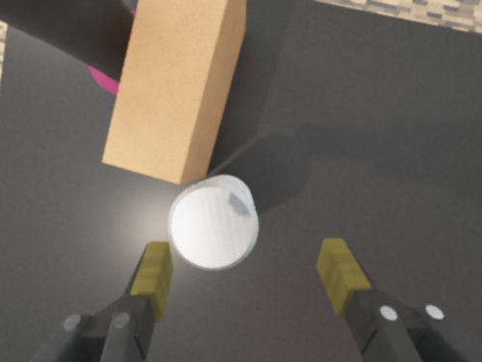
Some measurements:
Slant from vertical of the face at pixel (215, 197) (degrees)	90 degrees
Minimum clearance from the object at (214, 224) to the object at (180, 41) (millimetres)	5 mm
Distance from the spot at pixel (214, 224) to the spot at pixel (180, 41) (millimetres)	125 mm
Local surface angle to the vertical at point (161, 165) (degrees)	90 degrees
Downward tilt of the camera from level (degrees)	86 degrees
